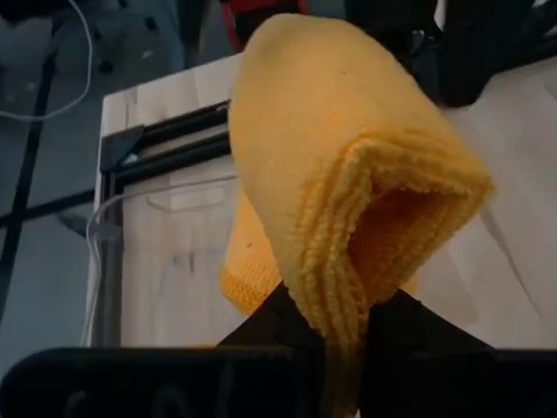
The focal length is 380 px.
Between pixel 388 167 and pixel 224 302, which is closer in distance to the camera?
pixel 388 167

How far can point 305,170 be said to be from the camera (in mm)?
68

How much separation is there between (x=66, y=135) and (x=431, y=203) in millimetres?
2193

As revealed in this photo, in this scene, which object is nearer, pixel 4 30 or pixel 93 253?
pixel 93 253

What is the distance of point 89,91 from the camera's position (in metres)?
2.00

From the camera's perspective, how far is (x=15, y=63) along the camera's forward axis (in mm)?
2288

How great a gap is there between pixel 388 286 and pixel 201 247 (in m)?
0.35

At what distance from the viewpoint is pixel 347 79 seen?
3.02 inches

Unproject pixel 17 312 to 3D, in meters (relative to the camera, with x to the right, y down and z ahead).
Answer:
(-0.997, 0.399, 1.490)

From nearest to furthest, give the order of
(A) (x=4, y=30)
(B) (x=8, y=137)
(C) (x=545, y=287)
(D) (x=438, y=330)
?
(D) (x=438, y=330), (C) (x=545, y=287), (B) (x=8, y=137), (A) (x=4, y=30)

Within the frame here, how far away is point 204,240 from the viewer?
41.5 cm

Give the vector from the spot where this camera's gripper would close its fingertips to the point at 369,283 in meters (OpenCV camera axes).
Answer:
(0.001, -0.005, -0.033)

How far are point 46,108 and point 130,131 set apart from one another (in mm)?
1920

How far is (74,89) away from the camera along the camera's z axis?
2.10m

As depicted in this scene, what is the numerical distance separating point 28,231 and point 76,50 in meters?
1.20

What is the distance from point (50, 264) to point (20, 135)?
33.81 inches

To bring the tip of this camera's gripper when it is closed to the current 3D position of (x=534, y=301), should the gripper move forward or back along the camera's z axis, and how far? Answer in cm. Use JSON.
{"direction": "forward", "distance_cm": 20.0}

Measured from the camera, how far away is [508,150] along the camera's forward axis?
388 mm

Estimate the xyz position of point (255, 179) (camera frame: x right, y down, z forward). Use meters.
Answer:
(-0.005, -0.007, 0.084)

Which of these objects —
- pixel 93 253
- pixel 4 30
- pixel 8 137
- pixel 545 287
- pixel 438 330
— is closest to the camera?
pixel 438 330

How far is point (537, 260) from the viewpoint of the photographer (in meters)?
0.33

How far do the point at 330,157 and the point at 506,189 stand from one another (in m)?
0.38

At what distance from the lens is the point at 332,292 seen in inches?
2.67

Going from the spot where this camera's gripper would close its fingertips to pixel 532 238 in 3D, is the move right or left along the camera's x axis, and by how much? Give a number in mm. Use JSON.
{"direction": "right", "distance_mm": 221}

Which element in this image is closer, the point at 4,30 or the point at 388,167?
the point at 388,167

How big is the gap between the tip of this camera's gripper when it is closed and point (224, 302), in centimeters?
28.2

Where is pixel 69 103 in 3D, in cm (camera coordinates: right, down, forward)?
(-110.8, -55.7, 205.7)
